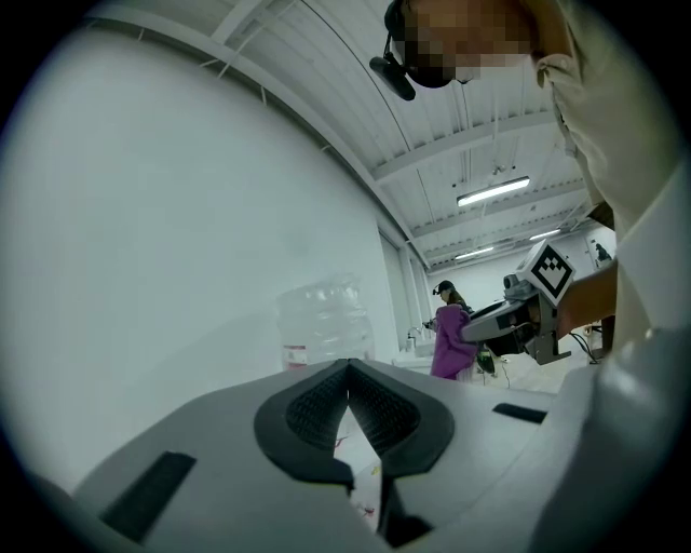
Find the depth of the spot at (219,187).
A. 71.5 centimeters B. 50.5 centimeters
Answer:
B
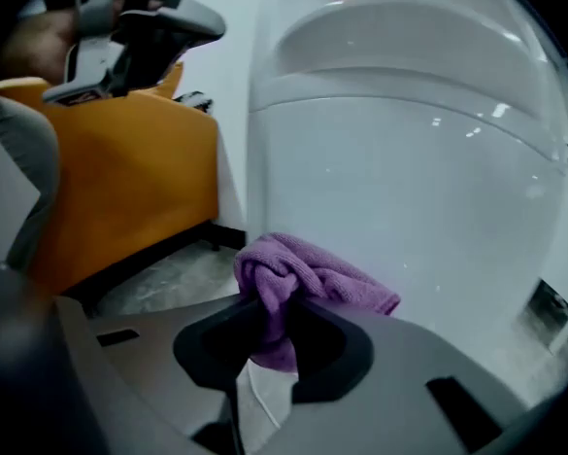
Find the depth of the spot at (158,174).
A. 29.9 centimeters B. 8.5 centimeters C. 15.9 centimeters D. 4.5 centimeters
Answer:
A
